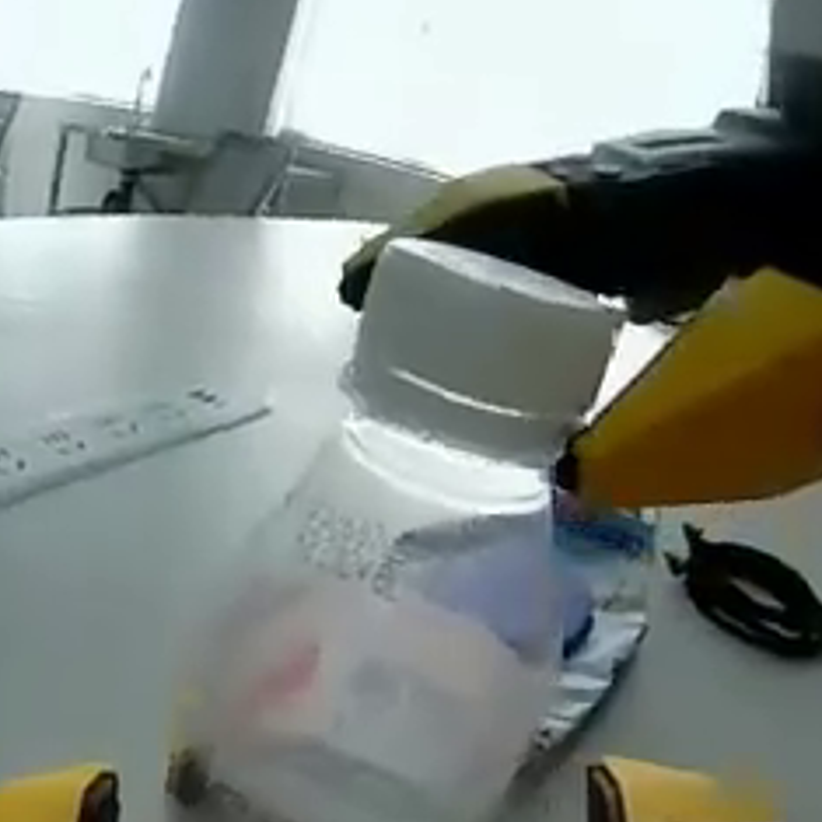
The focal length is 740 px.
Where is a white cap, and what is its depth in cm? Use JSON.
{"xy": [484, 351], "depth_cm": 8.1}
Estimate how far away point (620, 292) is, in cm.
15.0
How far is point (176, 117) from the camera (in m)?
2.97
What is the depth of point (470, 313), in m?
0.08
